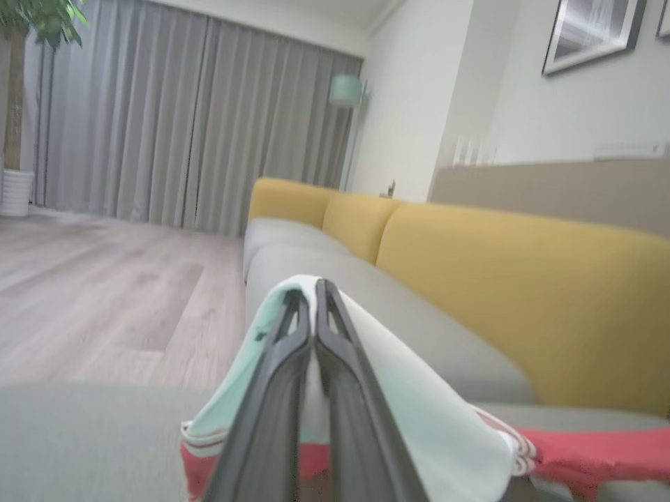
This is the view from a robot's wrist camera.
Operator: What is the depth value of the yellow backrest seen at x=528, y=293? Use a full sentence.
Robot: The camera is separated from the yellow backrest seen at x=528, y=293 by 83.2 cm.
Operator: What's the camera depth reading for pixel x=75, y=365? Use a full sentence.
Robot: The photo places pixel x=75, y=365 at a depth of 92.1 cm.
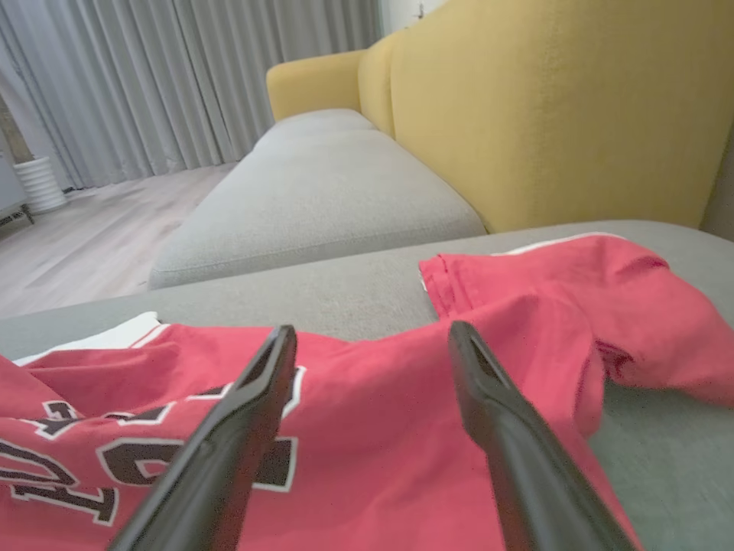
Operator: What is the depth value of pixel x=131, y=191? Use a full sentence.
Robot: The camera is separated from pixel x=131, y=191 by 301.5 cm.
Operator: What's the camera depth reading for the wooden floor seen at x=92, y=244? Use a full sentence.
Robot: The photo places the wooden floor seen at x=92, y=244 at a depth of 188.9 cm.
